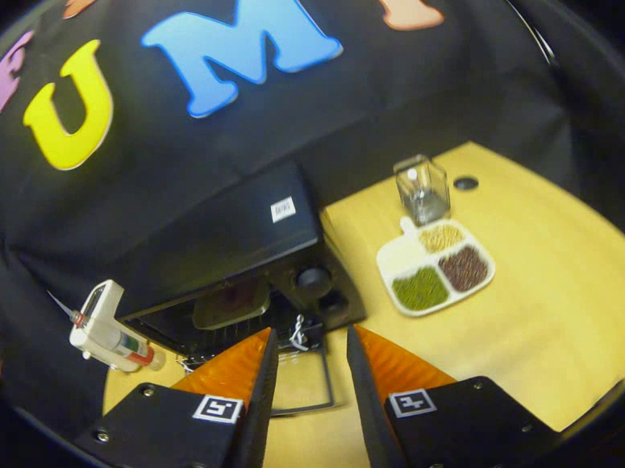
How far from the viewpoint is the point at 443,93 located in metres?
0.460

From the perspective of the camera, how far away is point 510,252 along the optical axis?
331 mm

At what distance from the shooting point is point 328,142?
51.6 centimetres

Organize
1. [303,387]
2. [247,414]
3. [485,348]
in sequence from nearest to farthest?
[247,414], [485,348], [303,387]

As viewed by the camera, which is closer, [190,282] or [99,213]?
[190,282]

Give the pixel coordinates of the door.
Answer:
(302,384)

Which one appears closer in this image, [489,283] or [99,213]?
[489,283]

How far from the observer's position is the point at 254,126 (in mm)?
464

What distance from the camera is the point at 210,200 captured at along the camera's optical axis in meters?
0.556

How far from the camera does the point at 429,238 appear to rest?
410 millimetres

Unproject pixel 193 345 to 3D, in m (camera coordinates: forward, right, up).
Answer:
(0.362, -0.197, -0.215)

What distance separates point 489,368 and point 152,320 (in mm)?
464

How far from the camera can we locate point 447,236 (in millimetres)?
399

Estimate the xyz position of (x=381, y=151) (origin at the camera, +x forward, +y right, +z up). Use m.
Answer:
(0.554, 0.161, 0.213)

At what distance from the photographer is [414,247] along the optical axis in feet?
1.353

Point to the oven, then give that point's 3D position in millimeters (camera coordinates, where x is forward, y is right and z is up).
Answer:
[238,247], at (298, -88, -19)

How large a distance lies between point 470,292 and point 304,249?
0.817 feet

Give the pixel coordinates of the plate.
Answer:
(231, 304)

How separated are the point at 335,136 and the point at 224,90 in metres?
0.252

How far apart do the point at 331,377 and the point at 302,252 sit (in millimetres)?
221

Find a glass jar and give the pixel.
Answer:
(423, 187)
